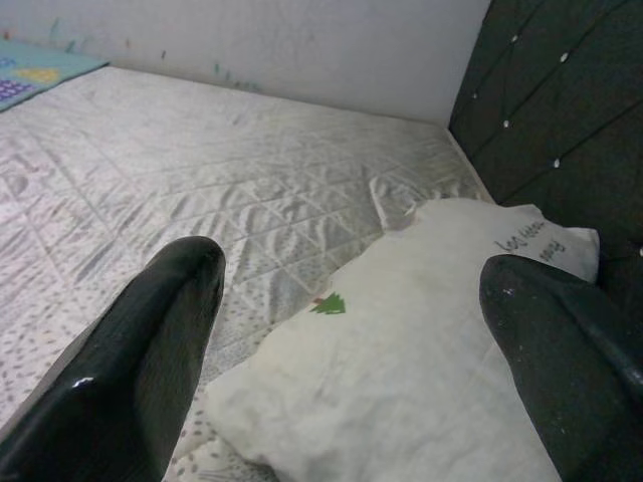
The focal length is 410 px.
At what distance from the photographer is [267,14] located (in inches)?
51.47

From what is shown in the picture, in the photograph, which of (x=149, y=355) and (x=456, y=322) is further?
(x=456, y=322)

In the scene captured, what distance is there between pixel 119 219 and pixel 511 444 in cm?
67.2

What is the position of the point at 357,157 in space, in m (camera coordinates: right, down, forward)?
(0.085, -0.227, 1.121)

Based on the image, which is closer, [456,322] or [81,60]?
[456,322]

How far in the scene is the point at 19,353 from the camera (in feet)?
1.57

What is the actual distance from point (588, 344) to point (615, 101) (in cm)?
80.8

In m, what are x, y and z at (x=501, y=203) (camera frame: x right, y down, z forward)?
(0.428, -0.089, 0.995)

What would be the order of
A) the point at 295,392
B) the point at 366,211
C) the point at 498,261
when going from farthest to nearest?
1. the point at 366,211
2. the point at 295,392
3. the point at 498,261

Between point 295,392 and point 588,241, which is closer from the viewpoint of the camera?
point 295,392

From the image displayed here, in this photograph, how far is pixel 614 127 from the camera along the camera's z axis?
26.97 inches

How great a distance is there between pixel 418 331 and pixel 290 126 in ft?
3.10

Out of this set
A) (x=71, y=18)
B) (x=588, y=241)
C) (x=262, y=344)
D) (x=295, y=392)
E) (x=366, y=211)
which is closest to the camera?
(x=295, y=392)

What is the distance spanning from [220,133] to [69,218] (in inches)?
19.50

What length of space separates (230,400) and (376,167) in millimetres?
789

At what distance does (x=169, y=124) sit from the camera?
108.5 centimetres

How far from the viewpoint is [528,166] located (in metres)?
0.91

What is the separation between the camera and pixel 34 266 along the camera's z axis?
0.59 meters

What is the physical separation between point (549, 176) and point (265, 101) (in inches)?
35.40

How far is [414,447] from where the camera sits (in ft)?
1.11

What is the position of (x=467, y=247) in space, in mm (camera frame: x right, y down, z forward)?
(184, 10, 533)

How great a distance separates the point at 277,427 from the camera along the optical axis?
1.251 ft

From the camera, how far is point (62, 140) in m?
0.92
